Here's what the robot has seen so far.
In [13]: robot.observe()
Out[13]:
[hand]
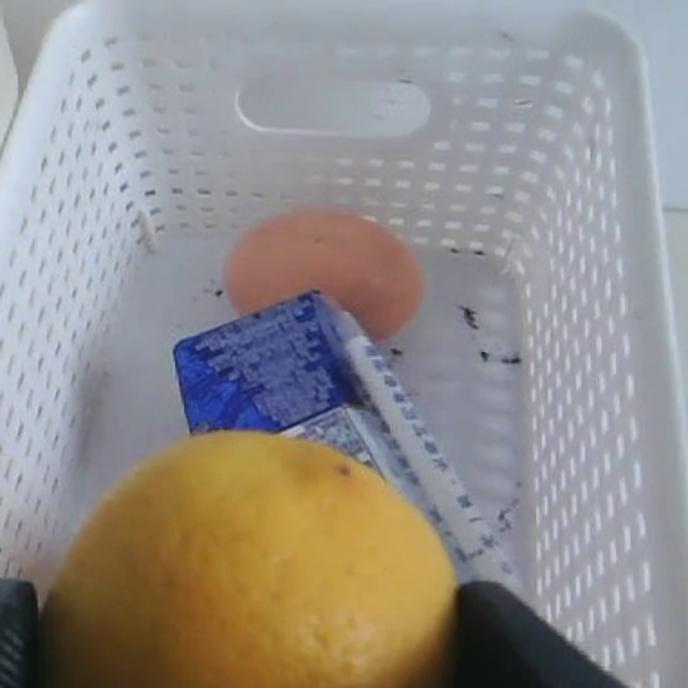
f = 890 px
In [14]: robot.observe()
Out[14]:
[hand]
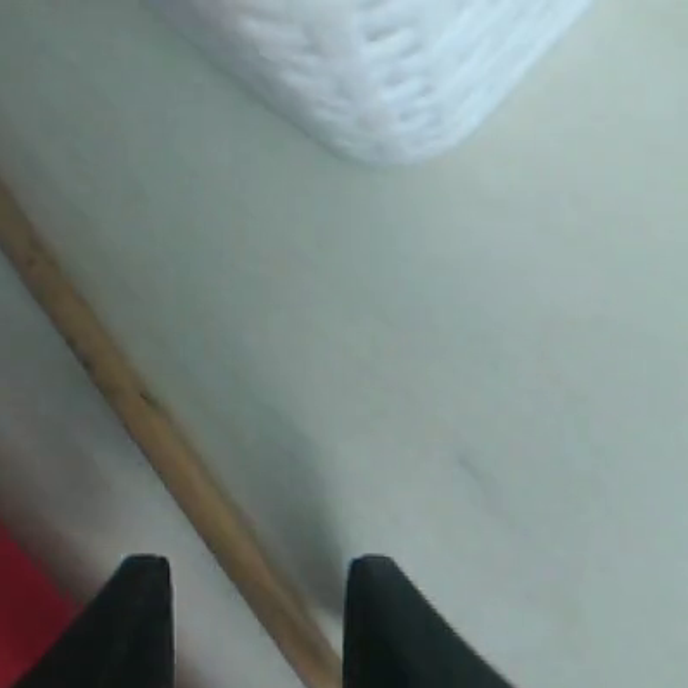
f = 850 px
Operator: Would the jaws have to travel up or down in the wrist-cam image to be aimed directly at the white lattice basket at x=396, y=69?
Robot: up
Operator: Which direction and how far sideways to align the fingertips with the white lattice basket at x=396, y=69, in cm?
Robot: right: 1.6
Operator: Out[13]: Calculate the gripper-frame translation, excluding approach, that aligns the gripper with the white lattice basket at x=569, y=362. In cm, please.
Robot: right: 8.1, up: 0.5
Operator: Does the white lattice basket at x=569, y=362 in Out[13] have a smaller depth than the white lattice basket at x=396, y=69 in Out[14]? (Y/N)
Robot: N
